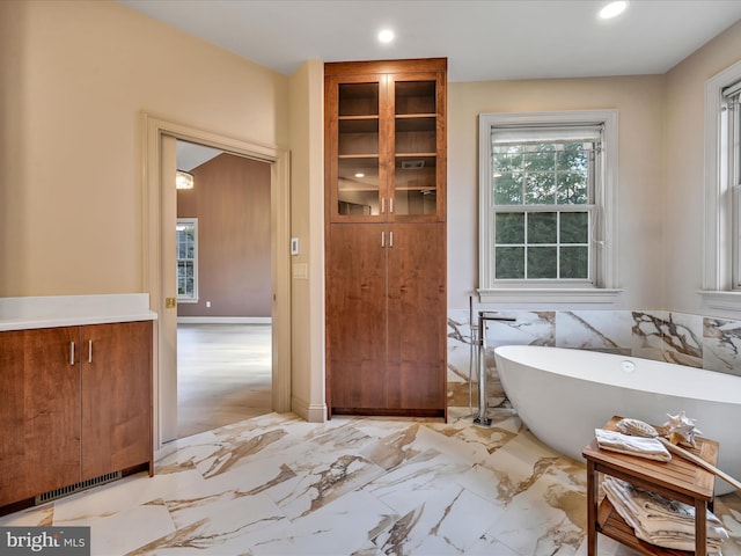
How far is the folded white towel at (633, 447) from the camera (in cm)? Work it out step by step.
Opposite edges: (594, 437), (670, 453)
Actual span ≈ 30.3 cm
Span in pixels = √((670 − 594)² + (453 − 437)²) = 78 px
Focal length ≈ 340 px
Distance = focal length × actual span / span in pixels = 340 × 30.3 / 78 = 132.1 cm
